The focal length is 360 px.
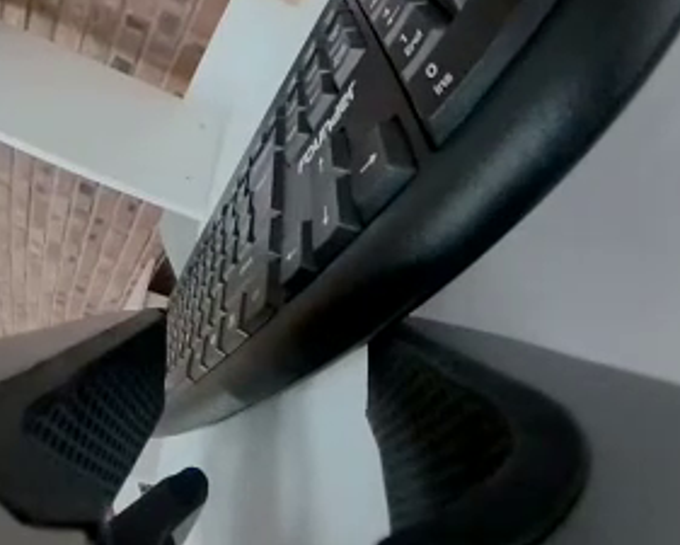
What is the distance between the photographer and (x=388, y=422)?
0.103m

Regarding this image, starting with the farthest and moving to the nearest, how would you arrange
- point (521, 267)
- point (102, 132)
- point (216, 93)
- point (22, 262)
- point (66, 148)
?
1. point (22, 262)
2. point (216, 93)
3. point (102, 132)
4. point (66, 148)
5. point (521, 267)

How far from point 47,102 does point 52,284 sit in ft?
3.457

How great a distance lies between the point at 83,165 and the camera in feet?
1.183

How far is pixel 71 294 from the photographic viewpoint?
1.185 metres

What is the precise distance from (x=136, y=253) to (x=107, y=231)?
0.116 metres

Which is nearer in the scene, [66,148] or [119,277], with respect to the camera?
[66,148]

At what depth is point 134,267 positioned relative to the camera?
41.73 inches

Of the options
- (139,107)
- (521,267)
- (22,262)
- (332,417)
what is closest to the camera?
(521,267)

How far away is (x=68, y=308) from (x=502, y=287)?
63.90 inches

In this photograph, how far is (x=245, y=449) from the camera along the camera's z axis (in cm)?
21.9

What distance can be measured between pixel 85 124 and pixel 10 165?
56.4 cm

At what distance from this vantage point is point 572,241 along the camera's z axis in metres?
0.102

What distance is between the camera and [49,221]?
0.851 meters

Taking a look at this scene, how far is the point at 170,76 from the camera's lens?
55.8 cm

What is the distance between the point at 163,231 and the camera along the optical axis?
0.826 metres

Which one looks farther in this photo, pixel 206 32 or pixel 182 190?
pixel 206 32

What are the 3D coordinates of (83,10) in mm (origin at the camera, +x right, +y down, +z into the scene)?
(-440, -426, 412)

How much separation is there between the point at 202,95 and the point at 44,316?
142.7 cm

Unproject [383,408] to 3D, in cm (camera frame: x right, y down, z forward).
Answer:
(1.2, 3.7, 10.6)

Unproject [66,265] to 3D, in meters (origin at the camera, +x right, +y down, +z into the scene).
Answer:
(-0.891, 0.037, 1.032)

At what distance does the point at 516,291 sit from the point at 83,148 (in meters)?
0.477

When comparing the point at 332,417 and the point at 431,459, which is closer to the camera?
the point at 431,459
